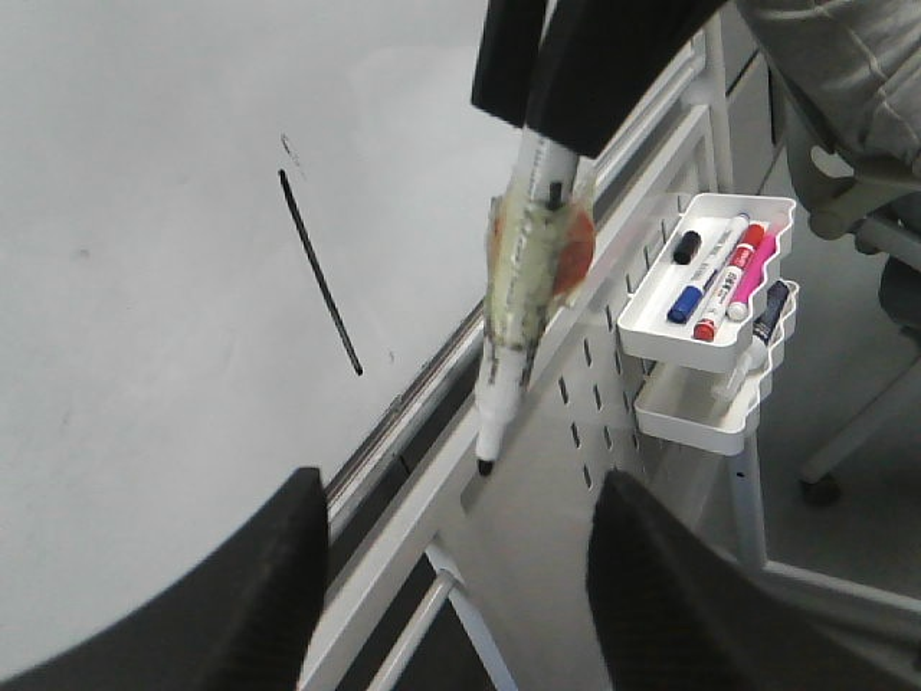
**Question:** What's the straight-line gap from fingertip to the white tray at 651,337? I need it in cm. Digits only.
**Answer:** 41.6

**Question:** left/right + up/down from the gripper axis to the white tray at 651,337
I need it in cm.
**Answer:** right: 14.1, down: 12.0

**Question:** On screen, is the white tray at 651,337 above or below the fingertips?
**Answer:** above

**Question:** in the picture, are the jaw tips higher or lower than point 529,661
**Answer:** higher

